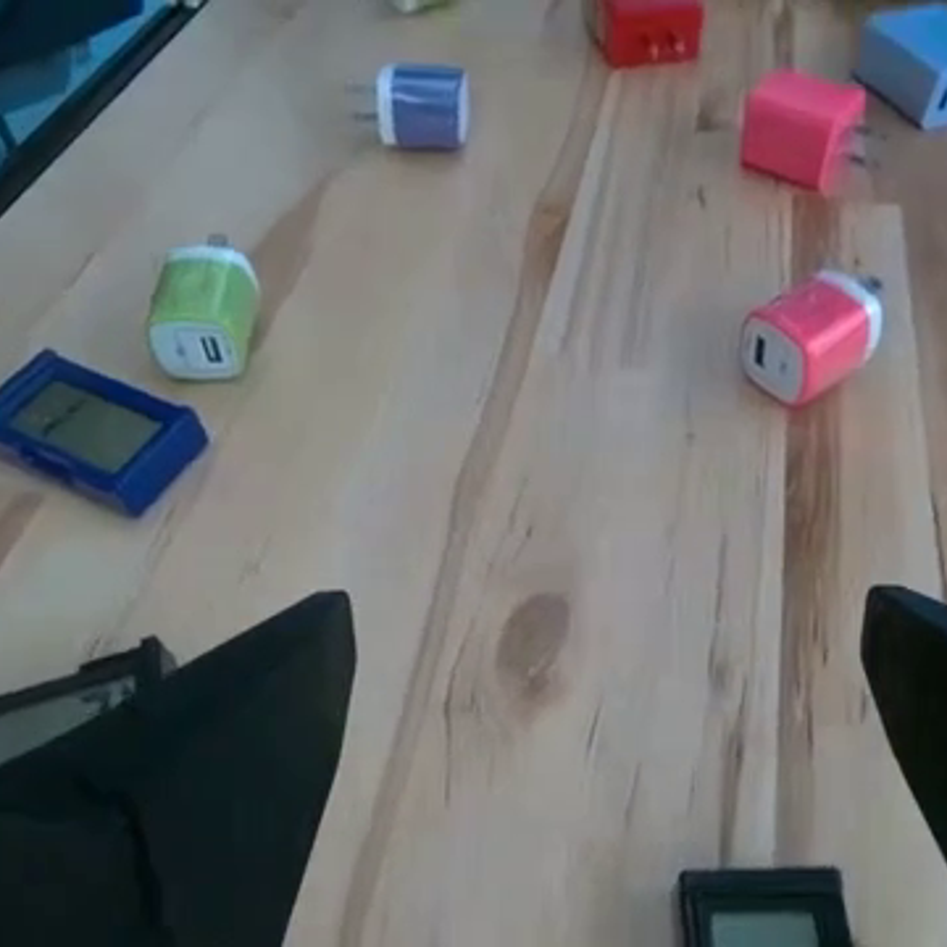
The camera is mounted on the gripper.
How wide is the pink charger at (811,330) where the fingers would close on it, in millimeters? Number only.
33
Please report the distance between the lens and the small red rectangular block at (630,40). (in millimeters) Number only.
411
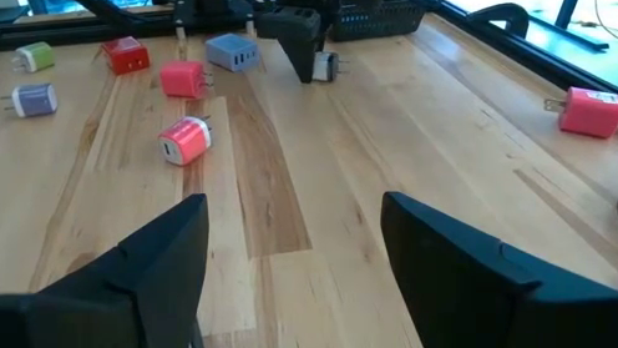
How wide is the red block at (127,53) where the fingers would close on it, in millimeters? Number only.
49
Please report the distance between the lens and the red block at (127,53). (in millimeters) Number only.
512
